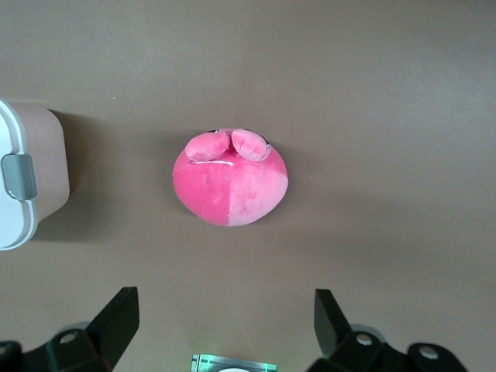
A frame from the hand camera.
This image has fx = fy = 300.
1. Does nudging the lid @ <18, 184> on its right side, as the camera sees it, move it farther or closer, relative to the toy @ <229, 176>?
farther
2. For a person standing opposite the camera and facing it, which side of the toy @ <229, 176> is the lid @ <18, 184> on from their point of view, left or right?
right
